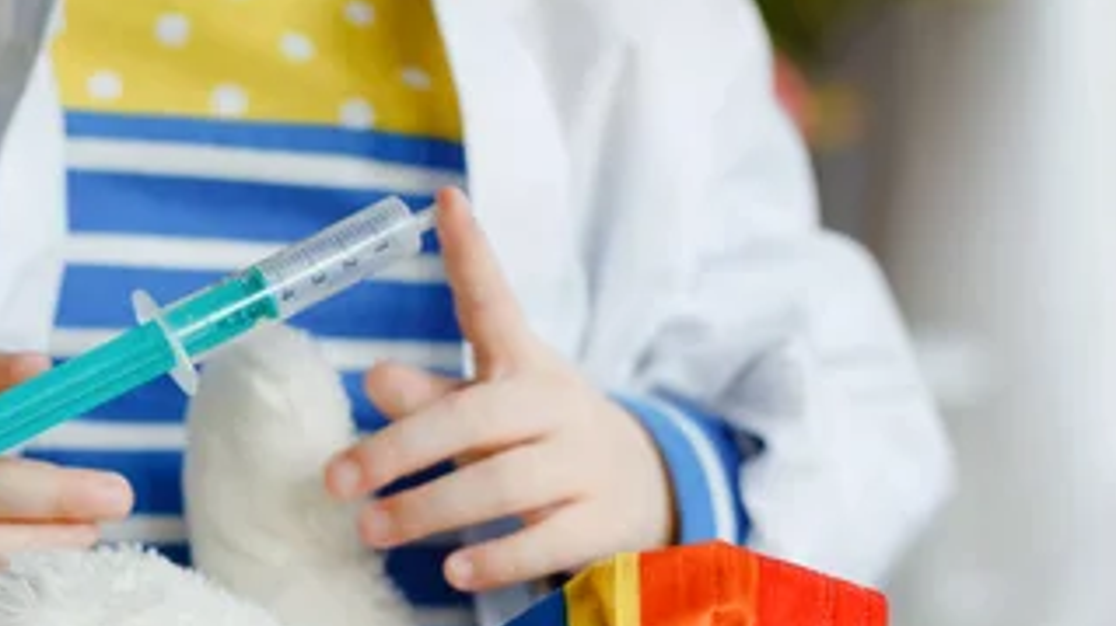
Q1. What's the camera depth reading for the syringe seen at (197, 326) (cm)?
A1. 79.3

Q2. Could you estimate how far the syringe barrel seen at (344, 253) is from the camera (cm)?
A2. 81.2

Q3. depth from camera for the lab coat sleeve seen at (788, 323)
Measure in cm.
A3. 100.5

